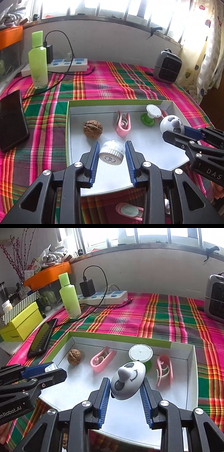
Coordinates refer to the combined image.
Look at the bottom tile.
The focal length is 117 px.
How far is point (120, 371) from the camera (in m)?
0.11
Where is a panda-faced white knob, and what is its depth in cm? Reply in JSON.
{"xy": [127, 380], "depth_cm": 10.5}
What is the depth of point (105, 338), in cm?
20.8
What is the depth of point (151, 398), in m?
0.08
